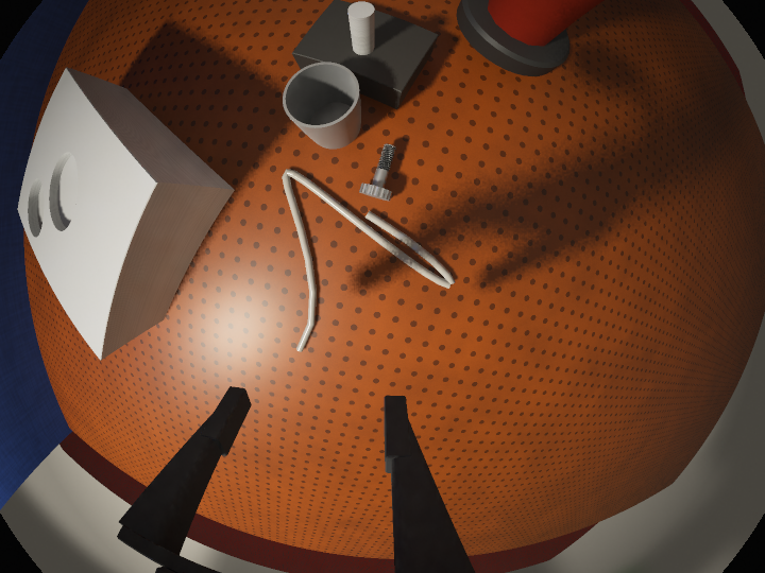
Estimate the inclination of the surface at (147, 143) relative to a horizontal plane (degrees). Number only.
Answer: 90
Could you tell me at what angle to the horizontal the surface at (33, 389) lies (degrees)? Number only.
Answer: 90
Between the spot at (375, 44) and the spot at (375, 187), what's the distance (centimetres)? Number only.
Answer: 8.9
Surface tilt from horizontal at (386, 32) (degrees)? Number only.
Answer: 0
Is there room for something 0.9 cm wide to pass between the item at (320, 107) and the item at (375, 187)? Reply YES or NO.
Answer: YES.
